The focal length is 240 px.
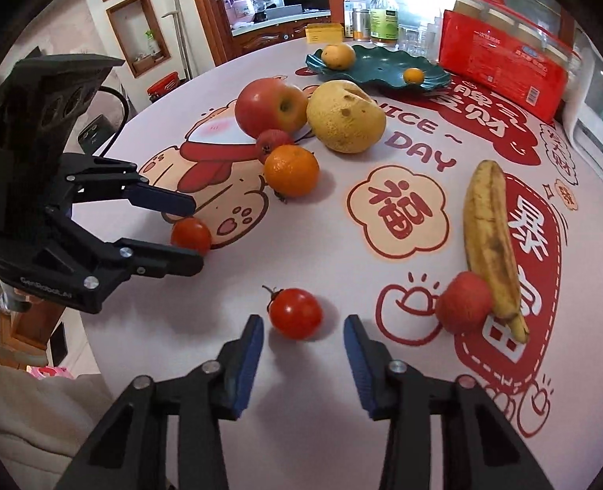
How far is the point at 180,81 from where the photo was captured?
106.9 centimetres

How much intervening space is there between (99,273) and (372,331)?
0.480ft

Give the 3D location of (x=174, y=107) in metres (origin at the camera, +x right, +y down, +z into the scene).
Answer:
(-0.232, -0.256, 0.345)

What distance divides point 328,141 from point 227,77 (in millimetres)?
374

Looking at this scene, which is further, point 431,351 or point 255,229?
point 255,229

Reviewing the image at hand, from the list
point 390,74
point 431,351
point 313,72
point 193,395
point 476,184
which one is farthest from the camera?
point 313,72

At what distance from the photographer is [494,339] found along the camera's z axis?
0.108 metres

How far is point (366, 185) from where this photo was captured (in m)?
0.181

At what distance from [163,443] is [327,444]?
88 millimetres

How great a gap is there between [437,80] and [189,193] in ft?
1.258

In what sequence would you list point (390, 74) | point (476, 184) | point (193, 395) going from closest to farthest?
1. point (193, 395)
2. point (476, 184)
3. point (390, 74)

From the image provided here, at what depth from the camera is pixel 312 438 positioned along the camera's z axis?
0.323ft

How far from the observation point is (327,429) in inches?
3.96

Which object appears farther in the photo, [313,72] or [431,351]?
[313,72]

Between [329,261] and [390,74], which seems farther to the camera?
[390,74]

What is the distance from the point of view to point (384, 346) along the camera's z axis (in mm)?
90

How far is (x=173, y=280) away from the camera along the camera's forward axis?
0.521 feet

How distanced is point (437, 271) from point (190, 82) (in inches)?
24.08

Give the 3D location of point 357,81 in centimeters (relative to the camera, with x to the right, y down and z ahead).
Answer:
(7.0, -20.9, 24.9)

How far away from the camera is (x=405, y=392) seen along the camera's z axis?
59mm

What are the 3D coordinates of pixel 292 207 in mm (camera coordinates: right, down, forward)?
(-7, -28, 177)

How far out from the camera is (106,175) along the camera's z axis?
0.410 ft

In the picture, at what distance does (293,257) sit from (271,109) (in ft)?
0.421
